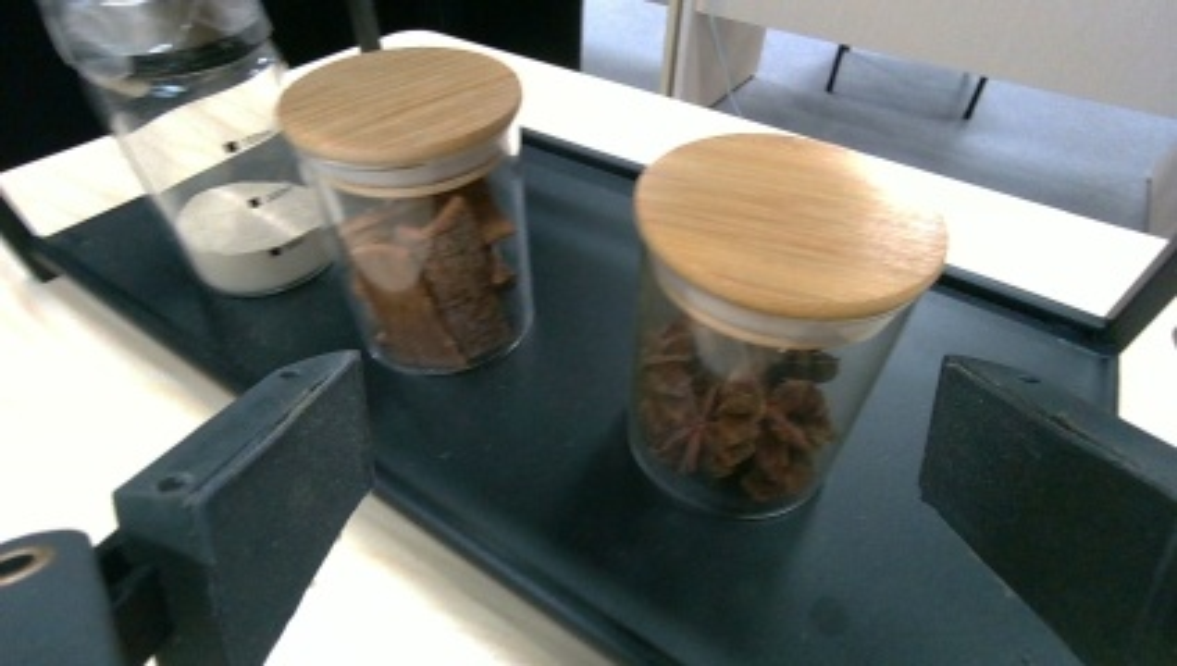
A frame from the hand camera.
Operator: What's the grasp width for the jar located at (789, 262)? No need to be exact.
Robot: About 57 millimeters, judging by the image.
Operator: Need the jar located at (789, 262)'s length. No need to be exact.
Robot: About 103 millimeters.
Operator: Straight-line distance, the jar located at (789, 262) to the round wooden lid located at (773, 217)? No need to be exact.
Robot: The distance is about 15 millimeters.
